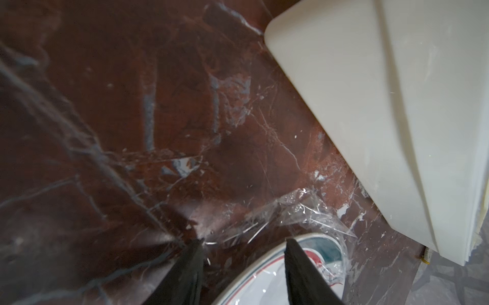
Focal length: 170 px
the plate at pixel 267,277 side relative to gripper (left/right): right
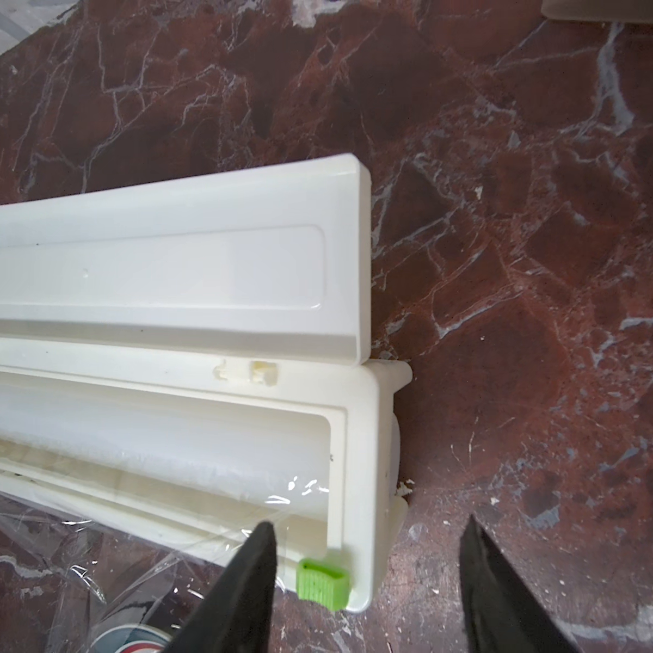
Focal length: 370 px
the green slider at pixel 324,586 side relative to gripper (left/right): left
